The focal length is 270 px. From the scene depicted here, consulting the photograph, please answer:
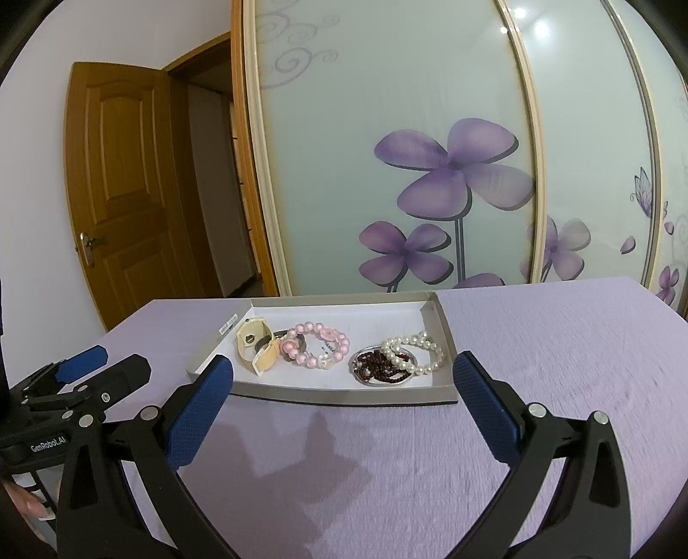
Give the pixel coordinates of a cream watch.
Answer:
(254, 344)

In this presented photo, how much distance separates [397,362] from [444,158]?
0.592 meters

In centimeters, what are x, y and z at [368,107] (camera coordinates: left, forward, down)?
(-6.6, 60.4, -46.2)

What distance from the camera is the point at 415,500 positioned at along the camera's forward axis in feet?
0.435

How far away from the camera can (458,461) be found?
155 mm

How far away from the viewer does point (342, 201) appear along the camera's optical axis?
28.35 inches

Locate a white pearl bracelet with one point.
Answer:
[415,353]

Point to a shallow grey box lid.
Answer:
(344, 393)

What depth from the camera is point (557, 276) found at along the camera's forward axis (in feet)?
2.348

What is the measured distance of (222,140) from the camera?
205.6cm

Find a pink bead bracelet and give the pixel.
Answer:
[318,344]

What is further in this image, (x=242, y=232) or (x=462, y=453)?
(x=242, y=232)

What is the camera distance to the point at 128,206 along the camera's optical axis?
105.2cm

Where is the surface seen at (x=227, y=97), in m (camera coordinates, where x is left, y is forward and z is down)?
(1.179, 2.030, -1.836)

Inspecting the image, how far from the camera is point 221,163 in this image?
6.758ft

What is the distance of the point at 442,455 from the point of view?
16.4 cm

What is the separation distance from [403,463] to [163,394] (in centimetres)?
28.3

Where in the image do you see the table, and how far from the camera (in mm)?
[558,344], 241 mm

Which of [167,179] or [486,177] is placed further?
[167,179]

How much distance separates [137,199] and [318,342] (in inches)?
57.69

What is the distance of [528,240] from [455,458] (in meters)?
0.745

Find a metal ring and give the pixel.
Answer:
(379, 365)

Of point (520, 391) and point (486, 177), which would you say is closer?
point (520, 391)
